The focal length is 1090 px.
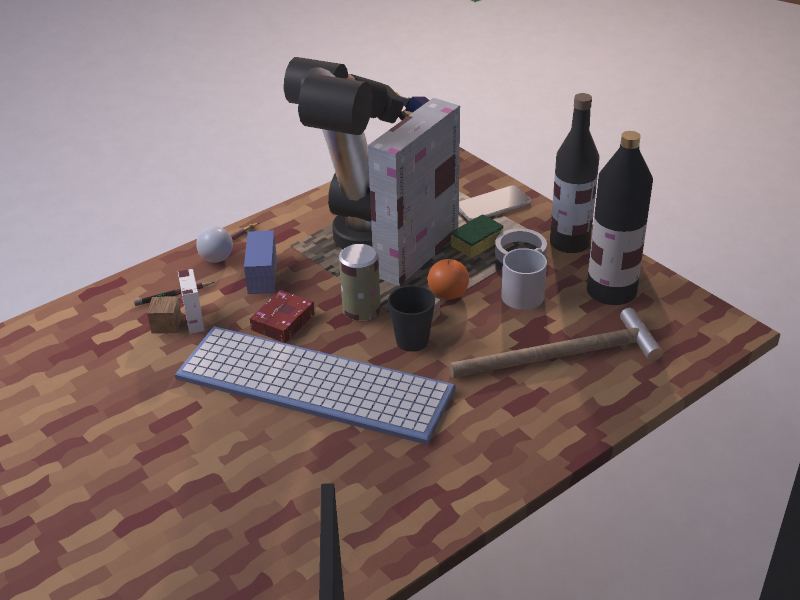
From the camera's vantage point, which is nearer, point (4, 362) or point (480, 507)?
point (480, 507)

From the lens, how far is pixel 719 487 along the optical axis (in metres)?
2.45

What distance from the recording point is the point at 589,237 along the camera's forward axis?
2.01 m

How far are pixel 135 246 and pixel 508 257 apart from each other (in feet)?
5.49

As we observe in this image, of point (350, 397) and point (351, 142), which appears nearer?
point (350, 397)

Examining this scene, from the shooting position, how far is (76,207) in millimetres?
3419

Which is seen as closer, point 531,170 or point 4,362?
point 4,362

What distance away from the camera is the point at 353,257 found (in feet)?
5.93

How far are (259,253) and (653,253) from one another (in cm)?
157.9

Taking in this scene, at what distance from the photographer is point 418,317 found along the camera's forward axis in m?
1.75

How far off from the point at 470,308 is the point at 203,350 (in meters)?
0.46

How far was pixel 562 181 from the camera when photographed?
1.93 metres

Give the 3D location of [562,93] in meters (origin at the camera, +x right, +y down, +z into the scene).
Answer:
(0.590, -0.750, 3.945)

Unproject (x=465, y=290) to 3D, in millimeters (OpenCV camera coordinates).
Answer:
(114, -17, 1893)

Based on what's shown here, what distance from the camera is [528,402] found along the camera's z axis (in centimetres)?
170.2

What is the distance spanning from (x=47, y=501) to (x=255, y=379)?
36.3 centimetres

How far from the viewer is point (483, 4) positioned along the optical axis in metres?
4.58

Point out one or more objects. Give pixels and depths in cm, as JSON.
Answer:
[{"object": "pencil", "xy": [168, 294], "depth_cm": 192.8}, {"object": "sponge", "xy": [476, 235], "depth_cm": 200.3}]
